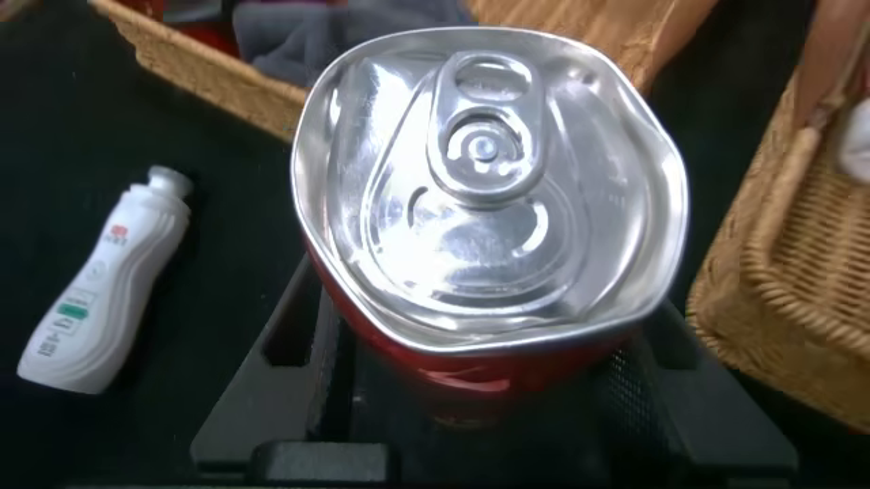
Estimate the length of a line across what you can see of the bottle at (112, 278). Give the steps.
Physical span ≈ 13.6 cm
Edge pixels: (58, 387), (167, 169)
Span in pixels = √((167 - 58)² + (387 - 169)²) = 244 px
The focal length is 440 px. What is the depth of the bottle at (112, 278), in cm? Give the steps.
Distance from the camera = focal length · physical span / span in pixels = 440 · 13.6 / 244 = 24.5 cm
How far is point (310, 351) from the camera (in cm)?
9.1
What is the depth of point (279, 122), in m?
0.298
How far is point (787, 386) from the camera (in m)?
0.196
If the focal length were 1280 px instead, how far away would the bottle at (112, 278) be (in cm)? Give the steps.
Distance from the camera = focal length · physical span / span in pixels = 1280 · 13.6 / 244 = 71.3 cm
